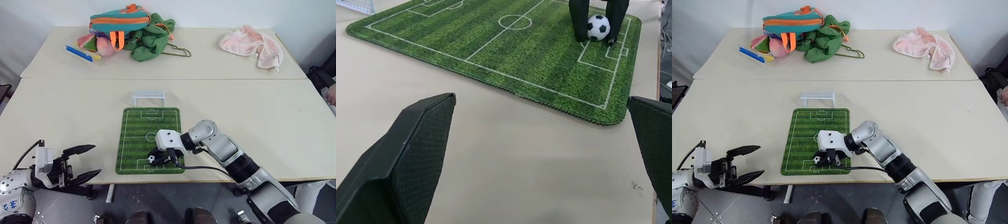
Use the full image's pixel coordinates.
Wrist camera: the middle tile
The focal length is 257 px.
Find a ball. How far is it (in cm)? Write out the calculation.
Pixel: (598, 26)
Opposite edges: (598, 15), (598, 40)
Span in pixels = 40 - 15 = 25 px
Actual span ~ 2.2 cm
Distance from the camera = focal length * actual span / span in pixels = 257 * 2.2 / 25 = 22.6 cm
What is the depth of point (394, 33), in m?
0.214
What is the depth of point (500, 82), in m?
0.172
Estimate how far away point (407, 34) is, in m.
0.214
